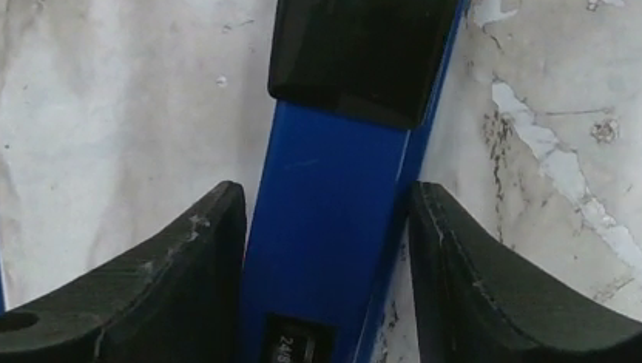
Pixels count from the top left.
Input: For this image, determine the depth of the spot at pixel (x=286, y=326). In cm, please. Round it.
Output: 12 cm
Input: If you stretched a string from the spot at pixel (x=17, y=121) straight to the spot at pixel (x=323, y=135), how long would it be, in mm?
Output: 98 mm
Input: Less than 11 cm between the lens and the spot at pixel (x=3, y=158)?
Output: No
